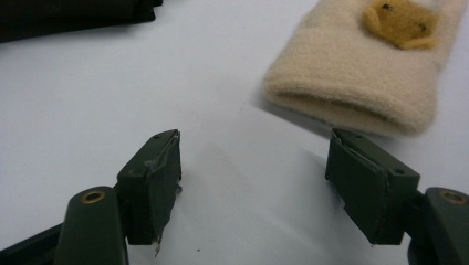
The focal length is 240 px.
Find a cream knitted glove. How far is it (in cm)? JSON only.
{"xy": [358, 83], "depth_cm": 10.7}
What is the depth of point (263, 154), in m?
0.12
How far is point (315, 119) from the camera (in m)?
0.13
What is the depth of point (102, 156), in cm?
12.0
